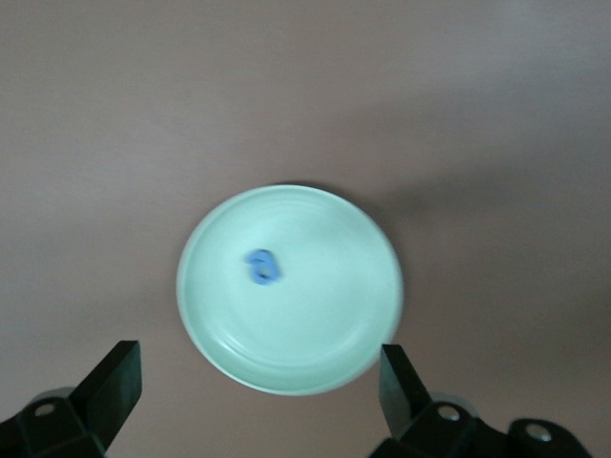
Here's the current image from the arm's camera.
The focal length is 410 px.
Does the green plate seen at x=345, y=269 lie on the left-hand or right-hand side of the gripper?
right

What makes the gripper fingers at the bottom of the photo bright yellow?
They're black, not yellow.

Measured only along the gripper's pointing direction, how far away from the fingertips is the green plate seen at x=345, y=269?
around 0.217 m

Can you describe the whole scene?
A round, pale mint-green plate sits on a plain greyish-brown surface, with a small blue curved object on it. Two black gripper fingers reach in from the bottom corners.

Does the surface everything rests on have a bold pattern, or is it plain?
It is plain, with only soft shadows and light variations across it.

